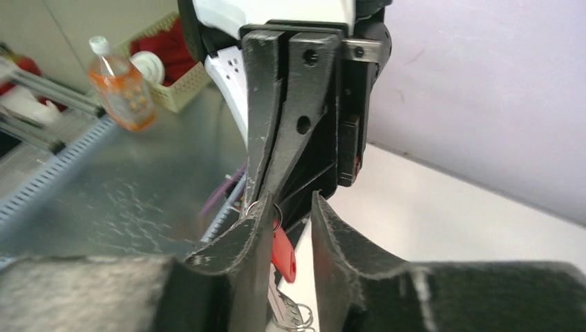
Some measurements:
| the red key tag side-to-side offset | left: 0.2in |
